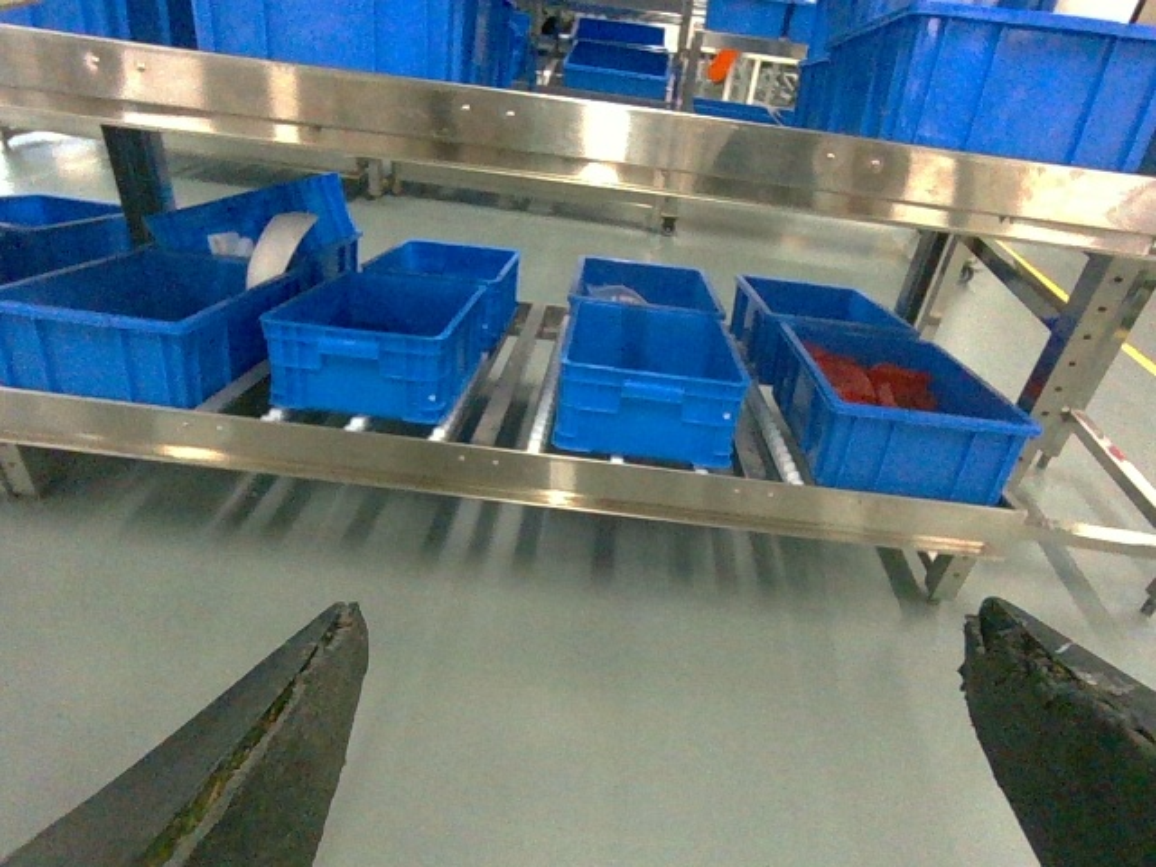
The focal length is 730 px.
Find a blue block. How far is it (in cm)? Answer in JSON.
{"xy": [652, 387], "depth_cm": 120.8}
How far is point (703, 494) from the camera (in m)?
1.23
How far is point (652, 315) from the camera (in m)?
1.60
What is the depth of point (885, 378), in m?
1.51
